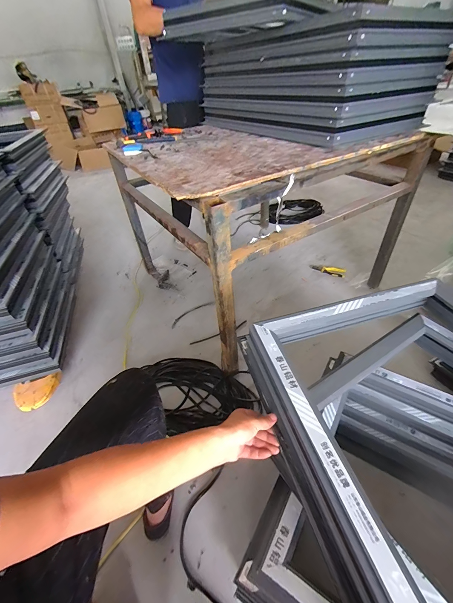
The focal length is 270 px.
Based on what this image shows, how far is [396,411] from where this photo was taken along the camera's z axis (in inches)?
26.87

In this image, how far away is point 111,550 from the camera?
72.7 centimetres

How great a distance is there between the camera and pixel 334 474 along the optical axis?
372 mm

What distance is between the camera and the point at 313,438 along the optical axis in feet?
1.346

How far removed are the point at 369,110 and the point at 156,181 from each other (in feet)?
2.378

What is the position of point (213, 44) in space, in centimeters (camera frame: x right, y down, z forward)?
(-5.8, -114.1, 118.9)

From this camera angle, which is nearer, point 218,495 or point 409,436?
point 409,436

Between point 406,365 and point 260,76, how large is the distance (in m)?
1.295

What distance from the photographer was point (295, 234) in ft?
2.815

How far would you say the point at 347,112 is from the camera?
0.807 meters

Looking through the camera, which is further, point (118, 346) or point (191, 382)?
point (118, 346)

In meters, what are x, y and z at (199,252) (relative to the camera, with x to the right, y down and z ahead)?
(-0.083, -0.151, 0.825)

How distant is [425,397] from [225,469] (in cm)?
60.8

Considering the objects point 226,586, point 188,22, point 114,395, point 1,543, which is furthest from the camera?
point 188,22

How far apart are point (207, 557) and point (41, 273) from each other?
1149 mm

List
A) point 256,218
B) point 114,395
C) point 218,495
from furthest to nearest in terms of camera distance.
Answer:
point 256,218, point 218,495, point 114,395

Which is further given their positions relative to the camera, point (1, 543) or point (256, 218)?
point (256, 218)

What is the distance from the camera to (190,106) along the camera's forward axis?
149.5cm

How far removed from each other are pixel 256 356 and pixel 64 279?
3.760 feet

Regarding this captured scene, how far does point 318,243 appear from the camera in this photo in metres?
1.743

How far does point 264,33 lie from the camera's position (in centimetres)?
91.8

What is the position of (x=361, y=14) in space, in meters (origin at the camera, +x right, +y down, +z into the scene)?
(0.347, -0.738, 0.688)

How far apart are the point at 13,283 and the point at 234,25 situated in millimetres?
1168
